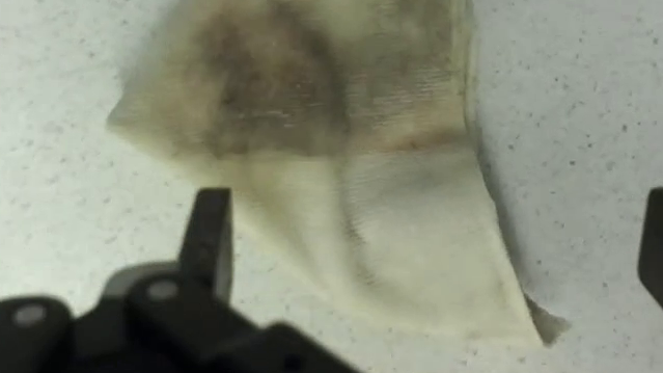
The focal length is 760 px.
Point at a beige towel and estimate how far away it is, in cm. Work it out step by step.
Location: (299, 87)
Edge pixels: (136, 68), (470, 41)
Apparent size = √((470 - 136)² + (68 - 41)²) = 335 px
Real size ≈ 13.9 cm
Distance = focal length · real size / apparent size = 760 · 13.9 / 335 = 31.5 cm
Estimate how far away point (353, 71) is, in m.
0.32
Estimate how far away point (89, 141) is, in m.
0.30
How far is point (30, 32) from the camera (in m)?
0.29
